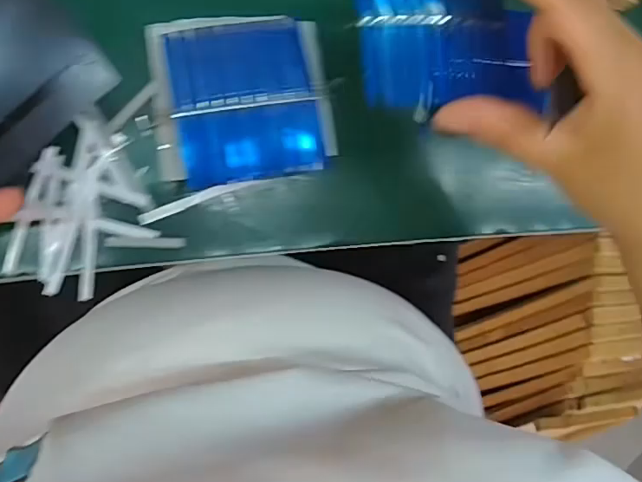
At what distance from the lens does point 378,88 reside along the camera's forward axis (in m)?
0.210

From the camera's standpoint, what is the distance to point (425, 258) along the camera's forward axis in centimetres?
47.1

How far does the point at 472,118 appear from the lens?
0.202m

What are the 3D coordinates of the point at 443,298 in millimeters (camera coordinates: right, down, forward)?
(115, 51, 485)

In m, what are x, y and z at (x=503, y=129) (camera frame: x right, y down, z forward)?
(0.072, -0.044, 0.197)

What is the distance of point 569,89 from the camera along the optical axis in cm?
18.6

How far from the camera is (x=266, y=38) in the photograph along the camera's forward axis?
9.62 inches

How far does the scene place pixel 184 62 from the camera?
0.230 meters

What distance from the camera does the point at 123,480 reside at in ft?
0.492

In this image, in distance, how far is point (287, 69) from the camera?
0.816ft

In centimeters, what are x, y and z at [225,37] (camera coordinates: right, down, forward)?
(-4.2, -9.7, 23.7)

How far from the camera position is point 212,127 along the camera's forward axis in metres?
0.237
